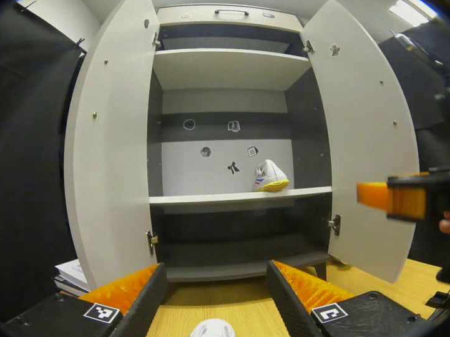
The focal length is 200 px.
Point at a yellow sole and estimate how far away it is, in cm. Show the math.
Position in the image: (275, 186)
Edges: (257, 191), (289, 183)
Span in pixels = √((289 - 257)² + (191 - 183)²) = 33 px
Physical span ≈ 7.4 cm
Depth = focal length · physical span / span in pixels = 200 · 7.4 / 33 = 44.8 cm
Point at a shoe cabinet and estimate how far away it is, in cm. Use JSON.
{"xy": [224, 139], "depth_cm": 69.1}
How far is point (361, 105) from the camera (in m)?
0.297
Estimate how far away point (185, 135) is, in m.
0.679
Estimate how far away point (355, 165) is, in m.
0.349
